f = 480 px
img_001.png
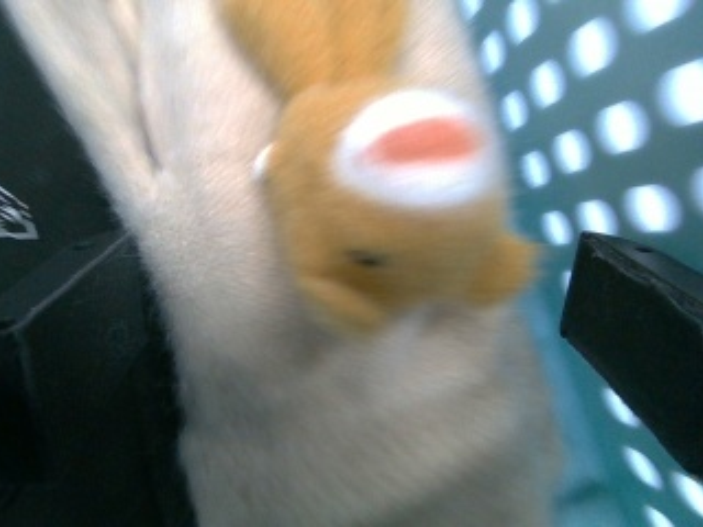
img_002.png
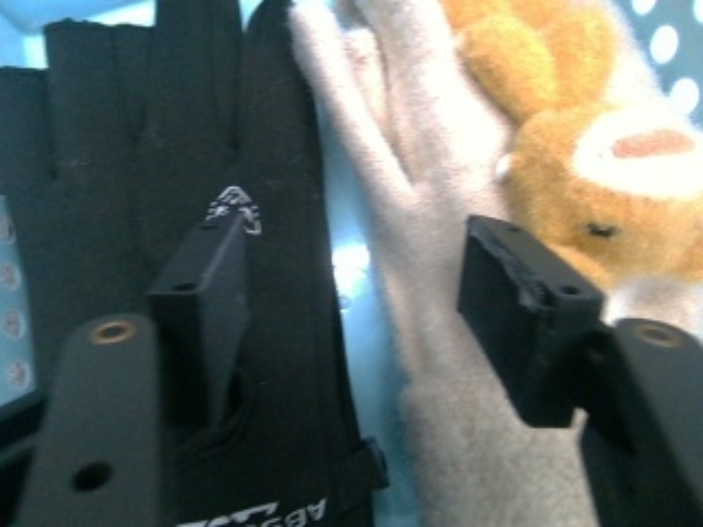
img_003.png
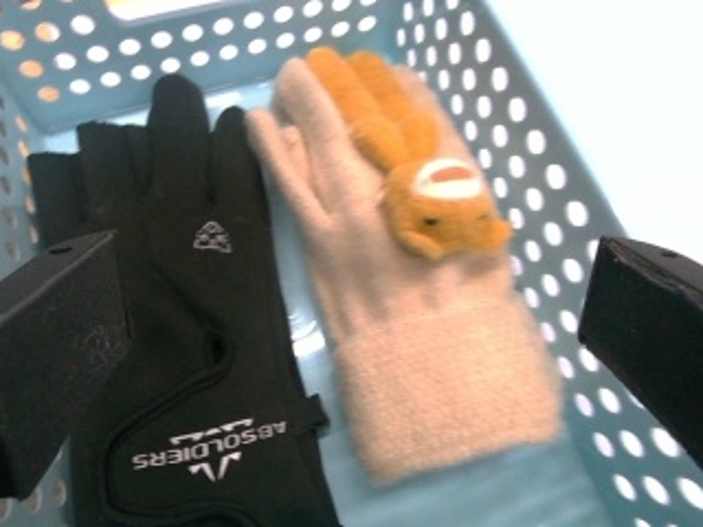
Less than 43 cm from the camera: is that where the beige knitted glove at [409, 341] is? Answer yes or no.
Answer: yes
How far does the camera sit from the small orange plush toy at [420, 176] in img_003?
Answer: 17.1 cm
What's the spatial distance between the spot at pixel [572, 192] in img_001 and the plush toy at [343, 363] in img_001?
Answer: 6.0 cm
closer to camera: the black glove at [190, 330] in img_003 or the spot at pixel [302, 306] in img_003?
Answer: the black glove at [190, 330] in img_003
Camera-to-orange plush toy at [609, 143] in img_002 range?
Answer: 9.4 cm
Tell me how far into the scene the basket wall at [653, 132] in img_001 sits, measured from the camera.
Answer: 7.9 cm
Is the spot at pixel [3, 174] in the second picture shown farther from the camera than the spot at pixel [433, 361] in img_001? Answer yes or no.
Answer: yes
